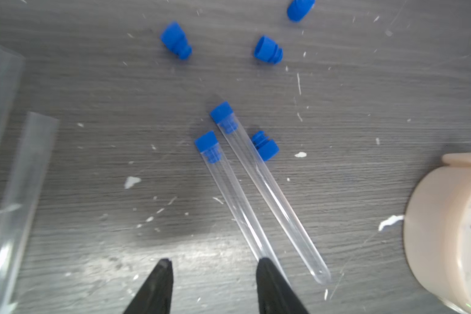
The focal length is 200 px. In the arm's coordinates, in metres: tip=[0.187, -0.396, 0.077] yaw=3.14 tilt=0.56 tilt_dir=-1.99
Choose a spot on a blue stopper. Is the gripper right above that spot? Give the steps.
Blue stopper: pixel (174, 39)
Spot straight below the gripper: (189, 232)
Offset right in the picture ≈ -0.013 m
Offset up in the picture ≈ 0.127 m
Picture right, in the arm's axes = (cos(yaw), sin(yaw)) = (cos(3.14), sin(3.14)) = (-1.000, 0.002)
Picture up, in the arm's axes = (-sin(yaw), cos(yaw)) = (-0.002, -1.000)
Move = offset right × picture right + offset up × picture up = -0.013 × (-1.000, 0.002) + 0.127 × (-0.002, -1.000) = (0.013, -0.127) m
Target = tip + move = (0.187, -0.396) + (0.013, -0.127) = (0.200, -0.523) m
Length of the move = √(0.013² + (-0.127)²) = 0.128 m
Lined up (within 0.02 m)? 0.128 ≥ 0.02, so no
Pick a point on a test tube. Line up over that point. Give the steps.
Test tube: pixel (225, 118)
Spot straight below the gripper: (189, 232)
Offset right in the picture ≈ 0.023 m
Offset up in the picture ≈ 0.078 m
Picture right, in the arm's axes = (cos(yaw), sin(yaw)) = (cos(3.14), sin(3.14)) = (-1.000, 0.002)
Picture up, in the arm's axes = (-sin(yaw), cos(yaw)) = (-0.002, -1.000)
Move = offset right × picture right + offset up × picture up = 0.023 × (-1.000, 0.002) + 0.078 × (-0.002, -1.000) = (-0.023, -0.078) m
Target = tip + move = (0.187, -0.396) + (-0.023, -0.078) = (0.164, -0.474) m
Length of the move = √((-0.023)² + (-0.078)²) = 0.081 m
Lined up before moving (within 0.02 m)? 0.081 ≥ 0.02, so no
